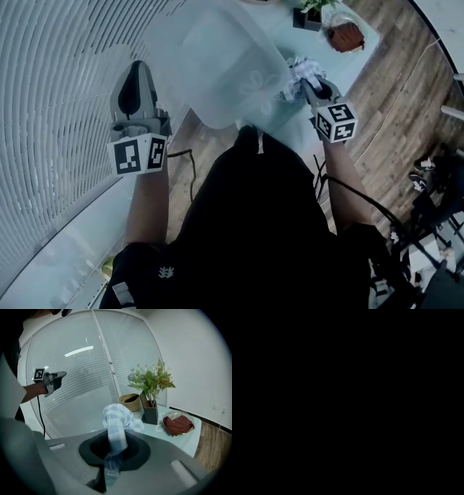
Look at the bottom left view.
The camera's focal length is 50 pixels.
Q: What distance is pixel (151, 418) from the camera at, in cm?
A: about 23.9 cm
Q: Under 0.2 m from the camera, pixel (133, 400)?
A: no
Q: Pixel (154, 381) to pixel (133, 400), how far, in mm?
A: about 213 mm
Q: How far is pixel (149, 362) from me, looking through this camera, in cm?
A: about 66.0 cm
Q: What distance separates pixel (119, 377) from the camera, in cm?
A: about 55.3 cm
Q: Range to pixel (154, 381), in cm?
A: about 21.9 cm
